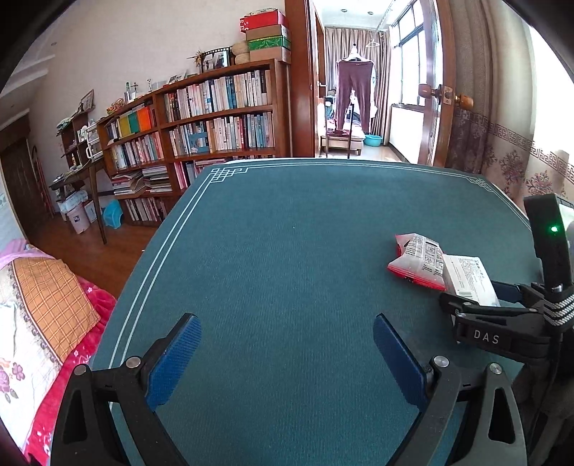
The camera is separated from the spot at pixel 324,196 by 338 millimetres.
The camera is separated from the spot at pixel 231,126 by 1103 millimetres.
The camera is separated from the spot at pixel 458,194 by 350 millimetres.
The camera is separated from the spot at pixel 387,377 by 139 millimetres.
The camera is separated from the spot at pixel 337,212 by 305 millimetres.
